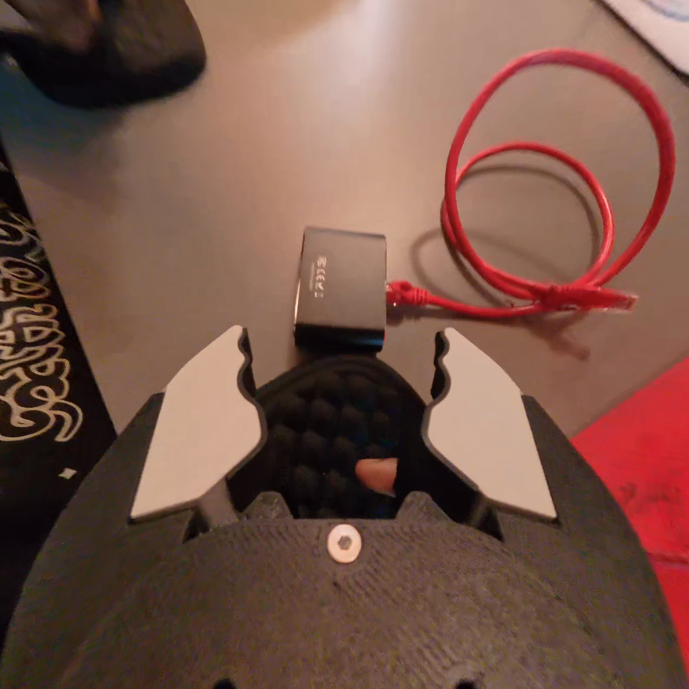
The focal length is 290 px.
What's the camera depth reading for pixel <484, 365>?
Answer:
9.9 cm
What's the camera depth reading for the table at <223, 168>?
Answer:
20.6 cm
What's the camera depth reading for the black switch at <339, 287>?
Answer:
16.8 cm
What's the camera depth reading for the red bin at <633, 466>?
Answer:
11.4 cm
